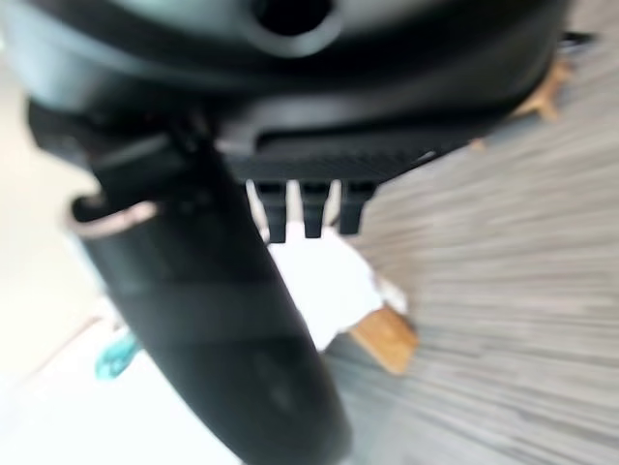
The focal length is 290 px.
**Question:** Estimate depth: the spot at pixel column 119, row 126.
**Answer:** around 5.4 centimeters

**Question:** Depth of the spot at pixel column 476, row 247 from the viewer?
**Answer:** around 116.2 centimeters

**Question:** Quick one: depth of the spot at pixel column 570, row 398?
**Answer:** around 63.4 centimeters

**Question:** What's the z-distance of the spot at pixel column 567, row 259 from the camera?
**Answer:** around 85.7 centimeters

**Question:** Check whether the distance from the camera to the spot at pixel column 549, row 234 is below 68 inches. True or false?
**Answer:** true

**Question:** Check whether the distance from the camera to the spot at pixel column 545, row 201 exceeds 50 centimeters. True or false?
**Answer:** true

